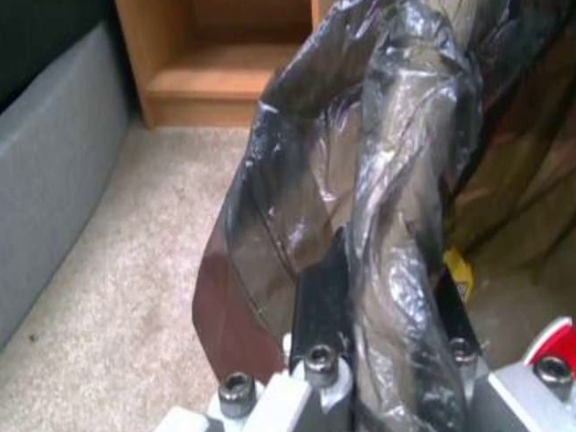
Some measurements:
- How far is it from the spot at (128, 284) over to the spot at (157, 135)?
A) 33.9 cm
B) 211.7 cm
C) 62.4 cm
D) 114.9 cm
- A) 33.9 cm
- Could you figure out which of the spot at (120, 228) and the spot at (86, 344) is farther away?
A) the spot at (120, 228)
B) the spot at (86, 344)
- A) the spot at (120, 228)
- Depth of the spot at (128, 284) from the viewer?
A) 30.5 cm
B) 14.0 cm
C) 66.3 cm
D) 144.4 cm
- C) 66.3 cm
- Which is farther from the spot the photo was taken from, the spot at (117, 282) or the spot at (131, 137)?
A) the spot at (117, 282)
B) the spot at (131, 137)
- B) the spot at (131, 137)
